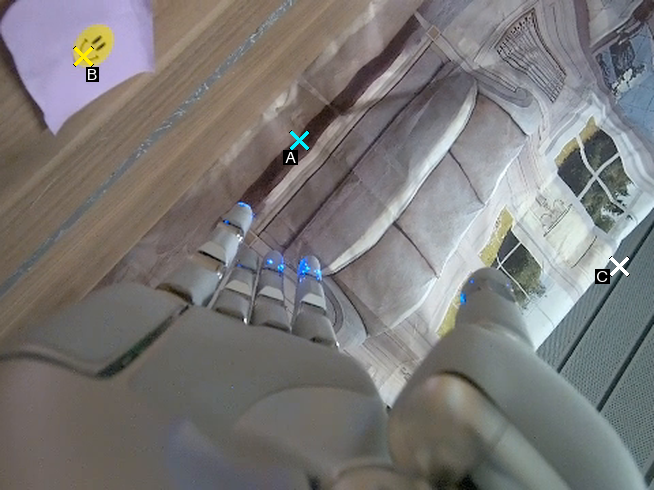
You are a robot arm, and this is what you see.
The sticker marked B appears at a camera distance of 15 cm.
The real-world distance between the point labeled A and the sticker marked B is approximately 43 cm.
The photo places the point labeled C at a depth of 138 cm.
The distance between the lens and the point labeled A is 57 cm.
